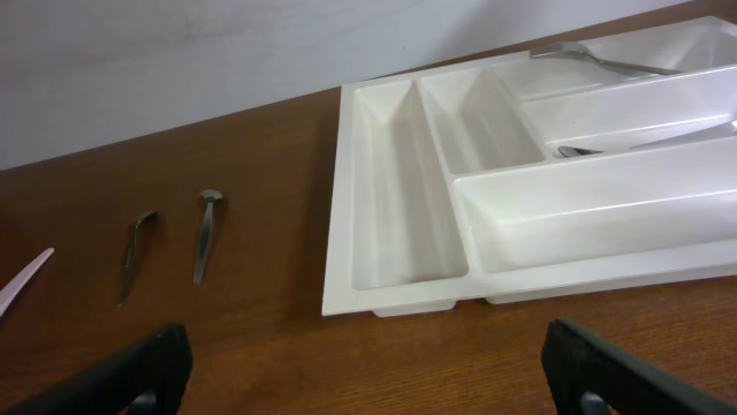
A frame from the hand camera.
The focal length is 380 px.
- How far must the jaws travel forward to reach the level of the metal spoon at (211, 195)?
Options: 3.4 inches | 6.3 inches | 12.0 inches | 22.5 inches
- 12.0 inches
- How far apart sideways are the gripper tips and the metal spoon at (211, 195), and in what direction?
Options: 6.9 inches to the left | 6.9 inches to the right
- 6.9 inches to the left
